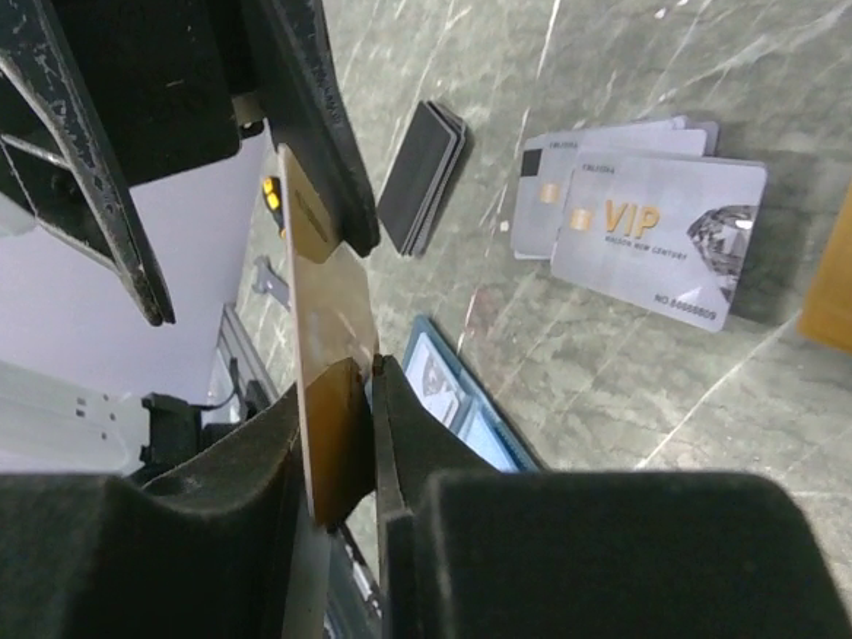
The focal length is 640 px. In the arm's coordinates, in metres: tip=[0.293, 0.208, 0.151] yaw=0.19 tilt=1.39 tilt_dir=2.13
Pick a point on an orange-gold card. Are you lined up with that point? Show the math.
Orange-gold card: pixel (343, 361)
Going straight down, the gripper lands at: (742, 396)
Gap right in the image ≈ 0.031 m (measured in the arm's xy plane; from this camera angle, the point appears left of the landing spot)
Gap up in the image ≈ -0.005 m (measured in the arm's xy plane; from this camera angle, the point appears above the landing spot)
Image right, in the arm's axes = (cos(yaw), sin(yaw)) = (cos(0.19), sin(0.19)) = (0.982, 0.189)
Image up, in the arm's axes = (-sin(yaw), cos(yaw)) = (-0.189, 0.982)
Move = gap right × image right + gap up × image up = 0.031 × (0.982, 0.189) + (-0.005) × (-0.189, 0.982) = (0.031, 0.001) m
Target = tip + move = (0.293, 0.208) + (0.031, 0.001) = (0.324, 0.209) m
Length of the move = √(0.031² + 0.001²) = 0.031 m
Lined up (within 0.02 m)? 0.031 ≥ 0.02, so no
